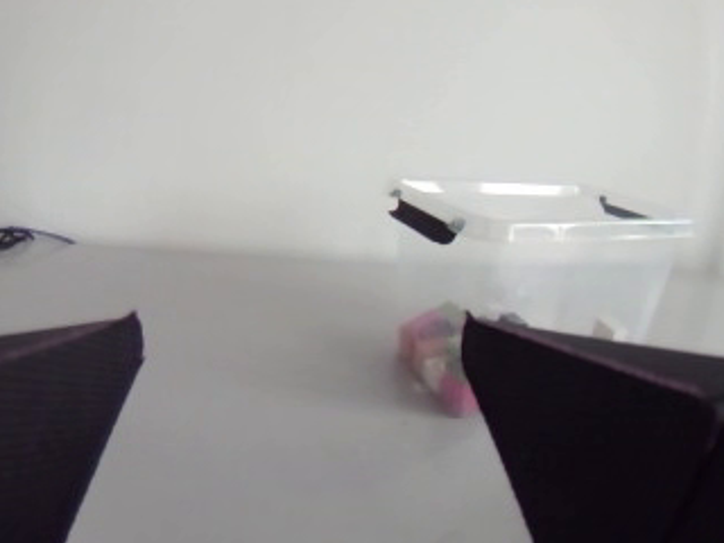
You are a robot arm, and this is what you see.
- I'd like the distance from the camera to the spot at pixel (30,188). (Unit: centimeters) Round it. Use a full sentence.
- The spot at pixel (30,188) is at a depth of 71 cm.
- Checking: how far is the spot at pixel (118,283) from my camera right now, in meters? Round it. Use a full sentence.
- The estimated depth of the spot at pixel (118,283) from the camera is 0.61 m.
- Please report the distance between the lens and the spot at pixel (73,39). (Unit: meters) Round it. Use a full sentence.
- The distance from the camera to the spot at pixel (73,39) is 0.65 m.
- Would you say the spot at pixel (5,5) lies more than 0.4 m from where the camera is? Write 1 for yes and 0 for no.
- 1
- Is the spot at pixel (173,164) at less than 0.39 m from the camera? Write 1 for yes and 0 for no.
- 0
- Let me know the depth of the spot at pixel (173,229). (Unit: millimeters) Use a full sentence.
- Relative to the camera, the spot at pixel (173,229) sits at a depth of 774 mm.
